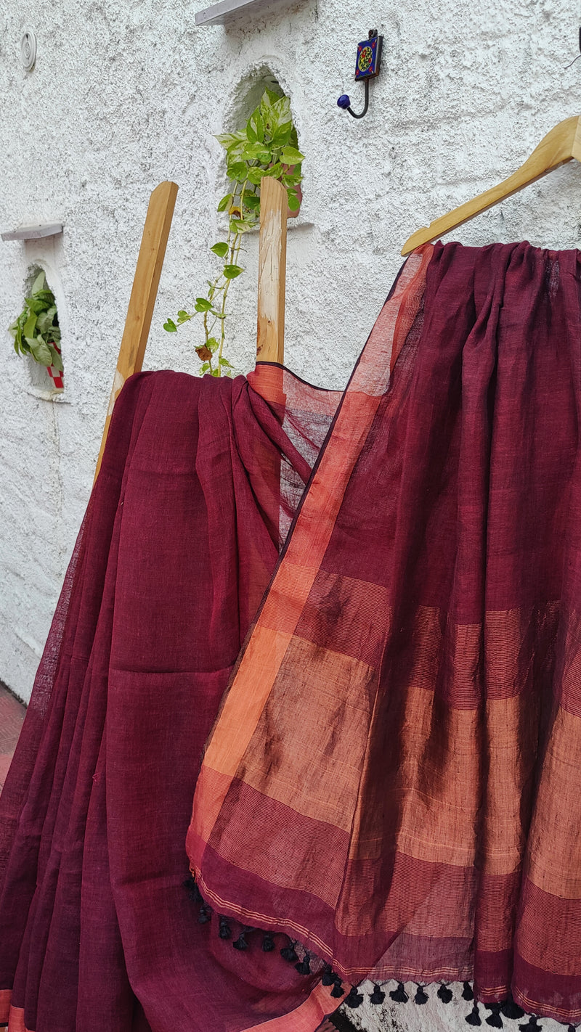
What's the z-distance of the spot at (577, 790) from the camera?
A: 1.20 m
B: 0.60 m
C: 0.30 m

A

distance from camera to the green money plant vine near (244, 214)?
A: 1.92 m
B: 0.88 m

A

the hanger hook near (364, 70) further from lens than the spot at (213, 183)
A: Yes
B: No

B

In this picture, how far from the camera is the wooden stick near (142, 295)?
A: 1.66 m
B: 3.58 m

A

